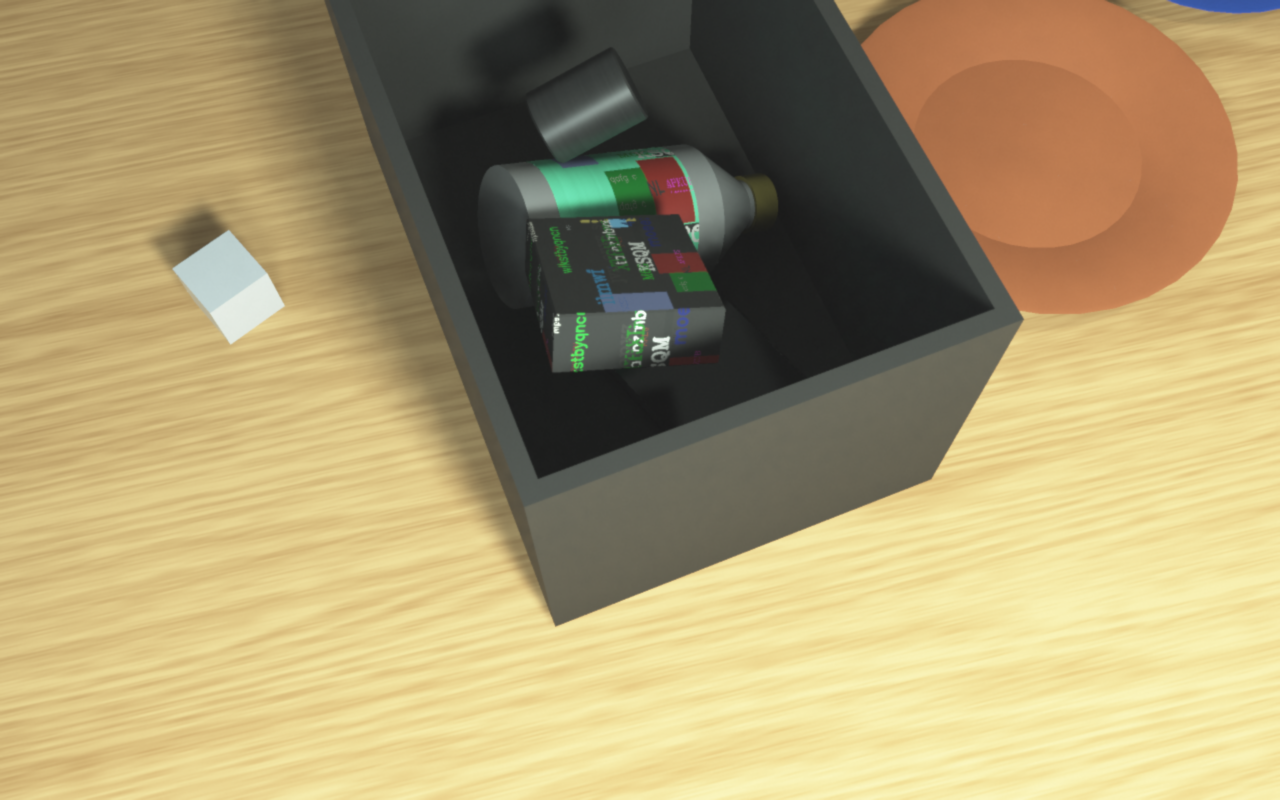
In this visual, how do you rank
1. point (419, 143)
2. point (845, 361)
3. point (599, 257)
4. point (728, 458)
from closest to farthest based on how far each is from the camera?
point (728, 458) < point (599, 257) < point (845, 361) < point (419, 143)

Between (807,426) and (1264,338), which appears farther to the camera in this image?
(1264,338)

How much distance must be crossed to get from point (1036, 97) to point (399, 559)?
438mm

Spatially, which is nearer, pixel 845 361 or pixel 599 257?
pixel 599 257

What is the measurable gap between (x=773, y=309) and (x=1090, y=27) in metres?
0.262

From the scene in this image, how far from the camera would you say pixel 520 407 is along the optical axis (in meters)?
0.646

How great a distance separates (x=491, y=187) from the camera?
1.984 feet

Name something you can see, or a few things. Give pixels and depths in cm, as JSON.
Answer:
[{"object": "plate", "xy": [1065, 142], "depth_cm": 71.1}, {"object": "cylinder", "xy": [586, 105], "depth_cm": 57.0}]

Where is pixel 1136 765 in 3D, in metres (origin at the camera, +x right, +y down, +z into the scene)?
(0.225, 0.166, 0.575)

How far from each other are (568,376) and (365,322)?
4.46 inches

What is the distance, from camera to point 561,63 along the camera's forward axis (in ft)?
2.323

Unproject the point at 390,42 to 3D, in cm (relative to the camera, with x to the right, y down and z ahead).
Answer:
(-12.6, -18.1, 64.3)

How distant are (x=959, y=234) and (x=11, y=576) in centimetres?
47.0

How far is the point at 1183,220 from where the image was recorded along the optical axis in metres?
0.679

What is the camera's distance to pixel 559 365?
20.20 inches

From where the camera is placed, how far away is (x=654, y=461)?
45.8 cm

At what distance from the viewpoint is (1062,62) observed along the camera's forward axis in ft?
2.403

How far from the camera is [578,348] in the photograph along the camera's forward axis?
0.510 meters
